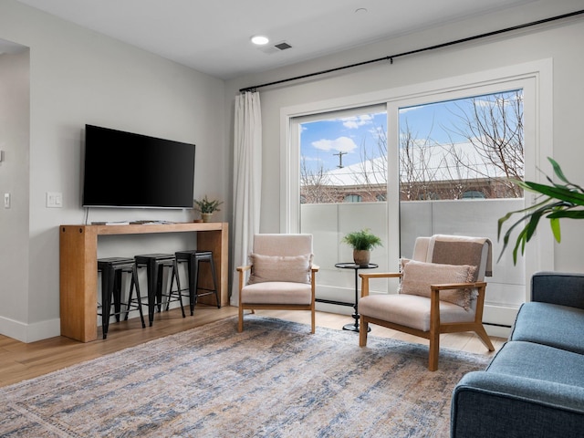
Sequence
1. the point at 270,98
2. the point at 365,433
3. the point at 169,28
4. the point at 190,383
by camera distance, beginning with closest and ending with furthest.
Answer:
the point at 365,433 < the point at 190,383 < the point at 169,28 < the point at 270,98

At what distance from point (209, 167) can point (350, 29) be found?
2.28 meters

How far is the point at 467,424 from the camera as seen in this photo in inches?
40.8

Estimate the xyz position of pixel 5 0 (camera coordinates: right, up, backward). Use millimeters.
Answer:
(-2265, 1731, -3213)

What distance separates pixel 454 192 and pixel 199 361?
2.64 m

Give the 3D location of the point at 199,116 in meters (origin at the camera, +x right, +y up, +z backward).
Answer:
(-1.11, 1.24, -4.88)

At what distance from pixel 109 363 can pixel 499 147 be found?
357 centimetres

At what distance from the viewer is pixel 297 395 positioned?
232 cm

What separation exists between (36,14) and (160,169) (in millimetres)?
1650

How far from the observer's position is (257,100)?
484cm

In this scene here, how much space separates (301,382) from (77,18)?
3.56 m

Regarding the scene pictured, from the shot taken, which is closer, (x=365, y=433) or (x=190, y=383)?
(x=365, y=433)

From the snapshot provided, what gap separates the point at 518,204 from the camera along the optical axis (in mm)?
3406

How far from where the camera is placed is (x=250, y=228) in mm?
4789

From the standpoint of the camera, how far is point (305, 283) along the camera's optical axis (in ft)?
12.5

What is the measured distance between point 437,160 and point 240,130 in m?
2.32

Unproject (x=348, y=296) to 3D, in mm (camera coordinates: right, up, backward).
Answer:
(600, -825, -4340)

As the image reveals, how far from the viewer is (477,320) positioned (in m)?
2.92

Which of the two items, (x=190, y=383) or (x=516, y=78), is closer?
(x=190, y=383)

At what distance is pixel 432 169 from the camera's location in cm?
388

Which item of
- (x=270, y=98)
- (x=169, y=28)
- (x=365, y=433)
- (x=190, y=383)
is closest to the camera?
(x=365, y=433)

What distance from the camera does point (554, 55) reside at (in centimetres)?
321
